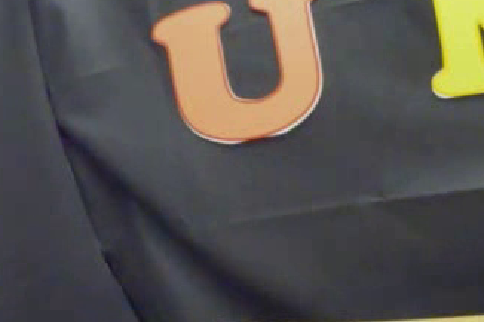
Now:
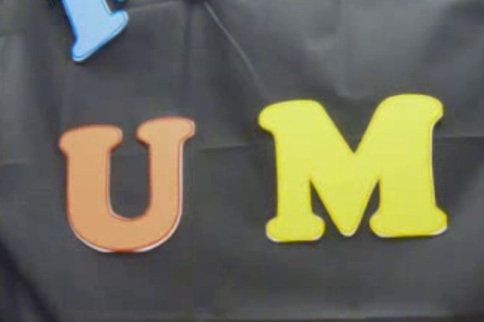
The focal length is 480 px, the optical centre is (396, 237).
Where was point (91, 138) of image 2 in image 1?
[191, 21]
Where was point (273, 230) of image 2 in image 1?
[441, 85]
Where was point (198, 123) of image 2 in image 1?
out of view
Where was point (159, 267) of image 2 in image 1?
[303, 150]
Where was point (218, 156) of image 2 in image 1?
[358, 11]
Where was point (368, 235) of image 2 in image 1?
out of view
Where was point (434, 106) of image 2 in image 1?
out of view
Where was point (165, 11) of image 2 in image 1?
out of view
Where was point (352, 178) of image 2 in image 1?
out of view
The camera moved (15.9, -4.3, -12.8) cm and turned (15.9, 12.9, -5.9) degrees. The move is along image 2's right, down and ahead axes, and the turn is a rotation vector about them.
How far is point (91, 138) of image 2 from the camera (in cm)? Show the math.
Match in image 1: (191, 21)
Lens distortion: too large to triangulate
Depth by eye: about 82.0 cm
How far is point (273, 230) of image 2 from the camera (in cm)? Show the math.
Match in image 1: (441, 85)
Lens distortion: too large to triangulate
Depth by eye: about 87.8 cm
